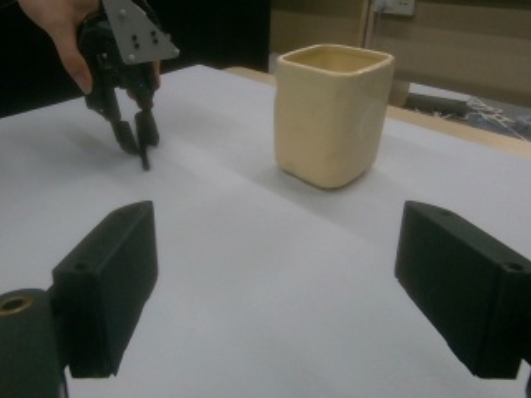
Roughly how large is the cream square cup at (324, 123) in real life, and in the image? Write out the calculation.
Real span ≈ 13.7 cm
Opposite edges: (315, 184), (338, 45)
Span in the image = sqrt((338 - 315)^2 + (184 - 45)^2) = 141 px
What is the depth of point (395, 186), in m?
0.340
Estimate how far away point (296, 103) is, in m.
0.310
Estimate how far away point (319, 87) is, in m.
0.286
